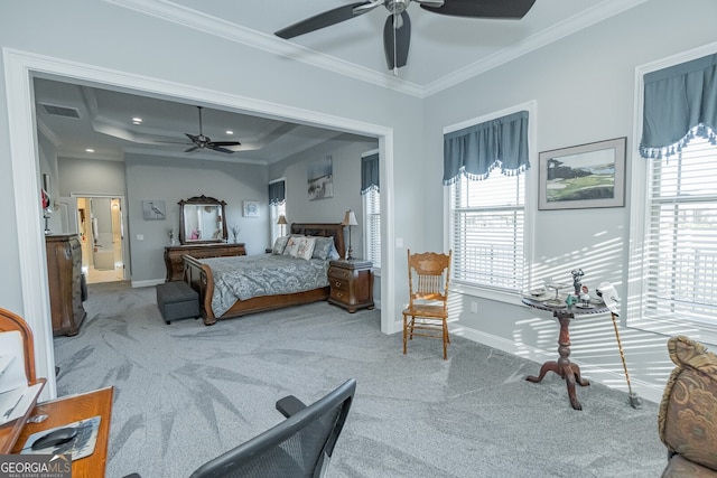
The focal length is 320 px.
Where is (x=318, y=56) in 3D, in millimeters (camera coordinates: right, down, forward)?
(-381, -1749, 3096)

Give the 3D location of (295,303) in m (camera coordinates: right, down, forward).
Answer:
(-0.98, 1.01, 5.01)

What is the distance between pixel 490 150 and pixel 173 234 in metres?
6.89

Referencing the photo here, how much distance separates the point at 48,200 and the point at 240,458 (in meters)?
6.08

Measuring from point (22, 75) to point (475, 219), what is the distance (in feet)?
12.5

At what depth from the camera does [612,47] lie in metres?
2.51

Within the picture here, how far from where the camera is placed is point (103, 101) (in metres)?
4.48

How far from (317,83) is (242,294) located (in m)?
2.88

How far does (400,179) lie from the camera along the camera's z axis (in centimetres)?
386

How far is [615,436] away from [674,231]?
1.46m

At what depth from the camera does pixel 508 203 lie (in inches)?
130

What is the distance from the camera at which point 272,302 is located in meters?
4.79

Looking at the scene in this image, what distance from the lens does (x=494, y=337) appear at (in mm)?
3398

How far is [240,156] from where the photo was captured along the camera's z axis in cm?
780

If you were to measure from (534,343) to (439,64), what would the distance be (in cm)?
295

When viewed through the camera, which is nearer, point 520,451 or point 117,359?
point 520,451

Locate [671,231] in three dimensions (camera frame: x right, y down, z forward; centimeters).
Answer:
(224, -6, 231)

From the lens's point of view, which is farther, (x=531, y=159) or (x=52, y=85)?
(x=52, y=85)

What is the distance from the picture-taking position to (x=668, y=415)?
102cm

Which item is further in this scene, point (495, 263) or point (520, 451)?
point (495, 263)

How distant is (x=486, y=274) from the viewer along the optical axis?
11.4 feet

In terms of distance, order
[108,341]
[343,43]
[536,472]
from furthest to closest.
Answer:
[108,341] → [343,43] → [536,472]

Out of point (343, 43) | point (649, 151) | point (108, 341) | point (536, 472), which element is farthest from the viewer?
point (108, 341)
